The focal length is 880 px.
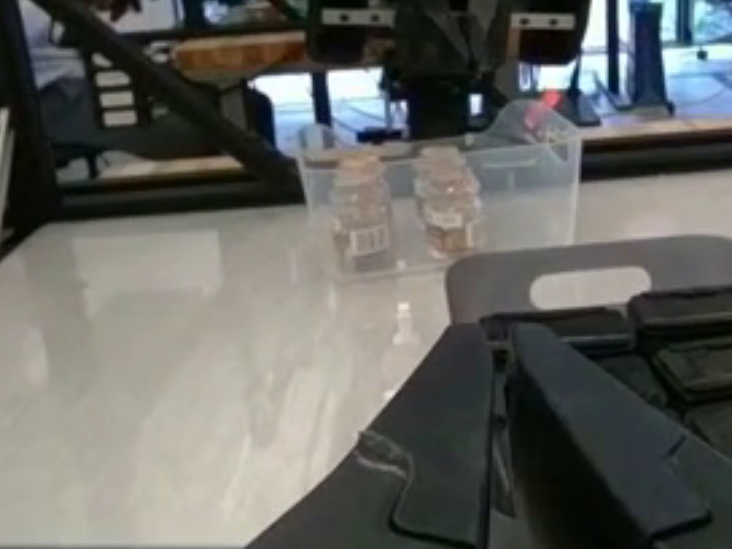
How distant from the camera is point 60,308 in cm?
61.3

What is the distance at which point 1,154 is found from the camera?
27.83 inches

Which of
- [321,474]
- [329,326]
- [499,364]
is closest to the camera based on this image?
[499,364]

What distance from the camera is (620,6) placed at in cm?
339.5

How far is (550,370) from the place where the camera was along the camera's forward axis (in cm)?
9.0

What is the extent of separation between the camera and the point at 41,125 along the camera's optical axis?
2.434ft

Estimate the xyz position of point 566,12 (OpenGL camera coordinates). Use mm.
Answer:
(133, 175, -565)

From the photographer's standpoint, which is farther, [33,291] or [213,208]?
[213,208]

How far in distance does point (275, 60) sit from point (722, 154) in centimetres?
102.6

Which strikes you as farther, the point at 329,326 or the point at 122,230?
the point at 122,230

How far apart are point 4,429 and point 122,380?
0.065 meters

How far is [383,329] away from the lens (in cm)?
53.0

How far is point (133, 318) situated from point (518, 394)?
0.517 meters

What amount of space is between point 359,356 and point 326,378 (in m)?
0.025

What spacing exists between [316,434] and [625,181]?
1.353 ft

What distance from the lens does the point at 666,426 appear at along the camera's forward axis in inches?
3.01

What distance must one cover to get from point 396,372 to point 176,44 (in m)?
1.347

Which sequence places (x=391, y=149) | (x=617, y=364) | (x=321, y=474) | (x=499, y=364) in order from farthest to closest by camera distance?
(x=391, y=149)
(x=321, y=474)
(x=617, y=364)
(x=499, y=364)

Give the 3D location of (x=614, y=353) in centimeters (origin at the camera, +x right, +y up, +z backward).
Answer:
(8.8, -2.8, -30.6)

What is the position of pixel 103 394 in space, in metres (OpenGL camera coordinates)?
(-0.143, -0.065, -0.496)

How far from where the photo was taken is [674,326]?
310 millimetres

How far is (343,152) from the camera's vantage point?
604mm

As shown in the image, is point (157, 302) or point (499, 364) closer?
point (499, 364)
